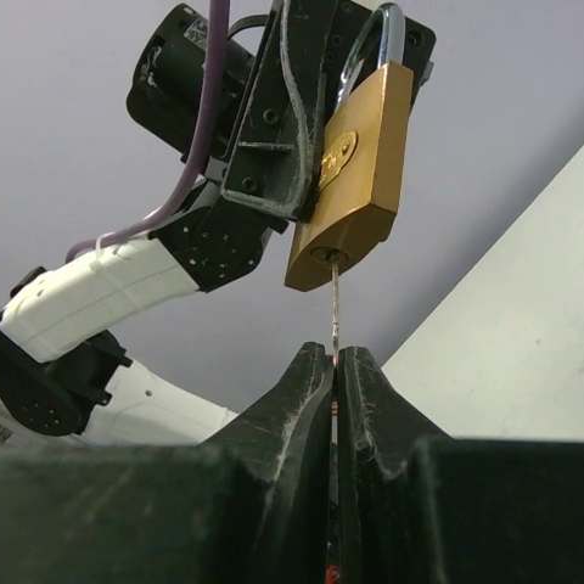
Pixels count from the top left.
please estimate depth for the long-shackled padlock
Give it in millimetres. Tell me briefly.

It's about 148 mm away.

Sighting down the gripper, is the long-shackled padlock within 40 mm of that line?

yep

